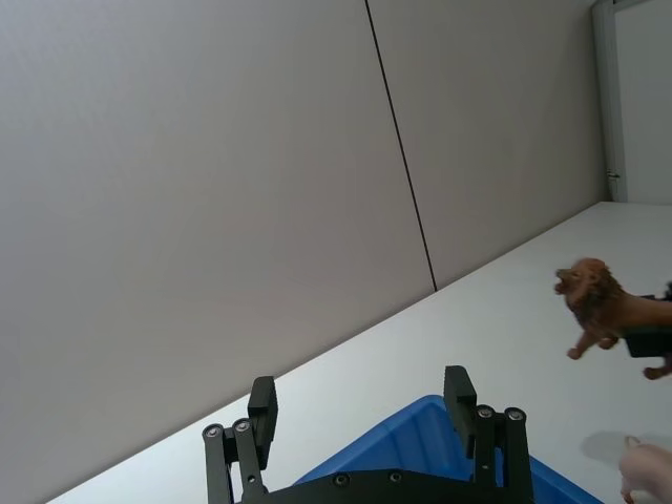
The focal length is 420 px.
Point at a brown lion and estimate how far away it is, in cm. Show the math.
Position in the image: (605, 310)
Endpoints: (596, 260), (621, 334)
Apparent span = √((621 − 596)² + (334 − 260)²) = 78 px
Real span ≈ 4.9 cm
Depth = focal length × real span / apparent span = 420 × 4.9 / 78 = 26.4 cm
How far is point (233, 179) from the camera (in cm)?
48.4
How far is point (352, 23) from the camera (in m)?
0.524
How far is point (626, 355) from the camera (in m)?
0.416
